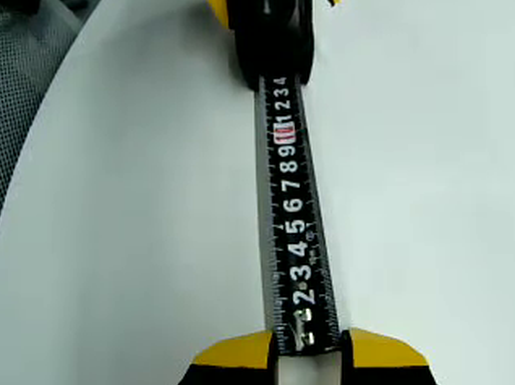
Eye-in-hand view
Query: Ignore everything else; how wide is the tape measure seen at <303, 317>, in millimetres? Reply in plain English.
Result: The physical width of the tape measure seen at <303, 317> comes out to 24 millimeters.
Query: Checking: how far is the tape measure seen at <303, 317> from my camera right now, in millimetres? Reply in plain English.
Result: The tape measure seen at <303, 317> is at a depth of 118 millimeters.
